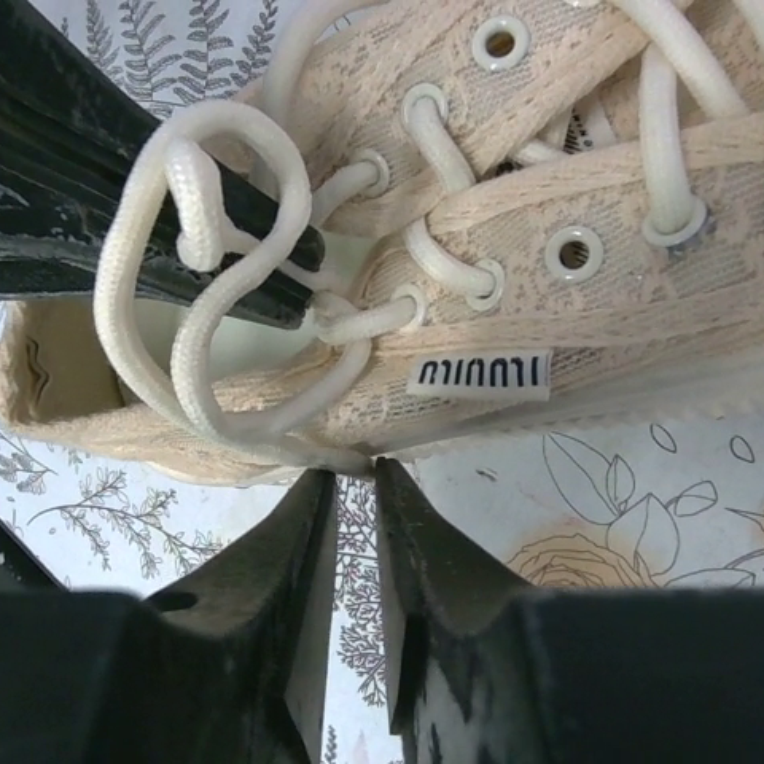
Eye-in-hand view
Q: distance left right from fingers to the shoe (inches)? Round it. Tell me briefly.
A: 2 in right, more or less.
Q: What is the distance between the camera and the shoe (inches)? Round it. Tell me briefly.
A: Estimated at 4 in.
